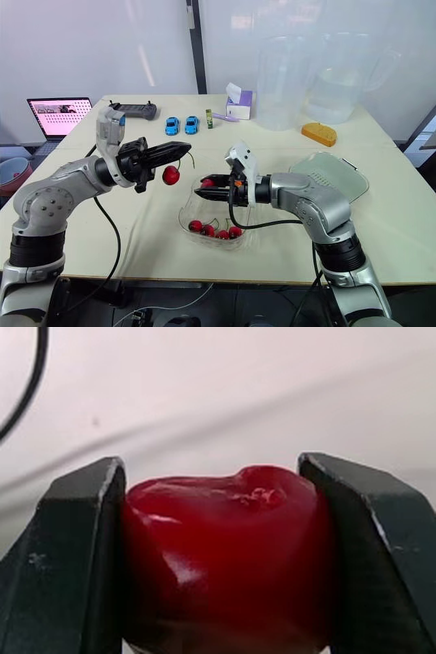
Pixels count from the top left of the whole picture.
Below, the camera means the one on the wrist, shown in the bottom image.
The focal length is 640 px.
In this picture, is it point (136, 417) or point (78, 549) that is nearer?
point (78, 549)

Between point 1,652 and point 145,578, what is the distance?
0.073 feet

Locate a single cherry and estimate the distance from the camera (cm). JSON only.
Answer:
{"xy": [225, 573], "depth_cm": 7.6}

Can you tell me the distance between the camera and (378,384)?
0.304 metres

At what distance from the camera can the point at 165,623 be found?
0.256 ft

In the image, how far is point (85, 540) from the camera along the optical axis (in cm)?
7.0

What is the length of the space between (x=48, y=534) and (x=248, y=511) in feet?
0.082

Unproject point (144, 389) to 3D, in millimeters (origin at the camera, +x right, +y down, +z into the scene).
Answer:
(-40, -54, 334)

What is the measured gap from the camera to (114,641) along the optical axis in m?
0.077

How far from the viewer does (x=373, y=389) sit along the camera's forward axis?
302mm

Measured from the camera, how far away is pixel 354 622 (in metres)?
0.080

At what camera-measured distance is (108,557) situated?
2.95 inches

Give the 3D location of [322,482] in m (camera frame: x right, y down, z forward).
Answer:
(0.014, -0.001, 0.089)

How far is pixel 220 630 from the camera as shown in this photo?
0.253 feet

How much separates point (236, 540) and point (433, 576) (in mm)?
22
